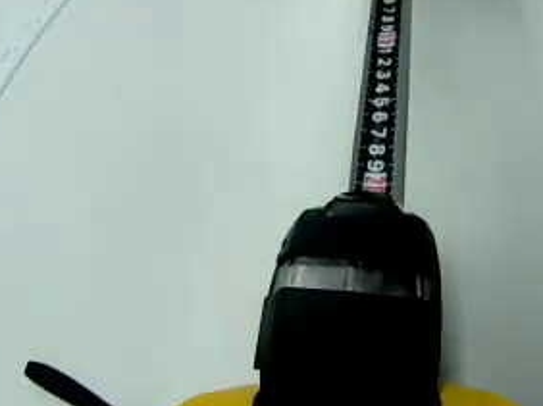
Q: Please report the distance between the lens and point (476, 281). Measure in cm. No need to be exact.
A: 17 centimeters.
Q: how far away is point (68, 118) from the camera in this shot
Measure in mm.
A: 272 millimeters.
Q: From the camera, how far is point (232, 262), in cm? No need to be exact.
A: 20 centimeters.
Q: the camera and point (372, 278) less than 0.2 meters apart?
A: Yes.
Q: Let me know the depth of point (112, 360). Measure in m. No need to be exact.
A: 0.19 meters.
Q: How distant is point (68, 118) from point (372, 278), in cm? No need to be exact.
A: 26 centimeters.
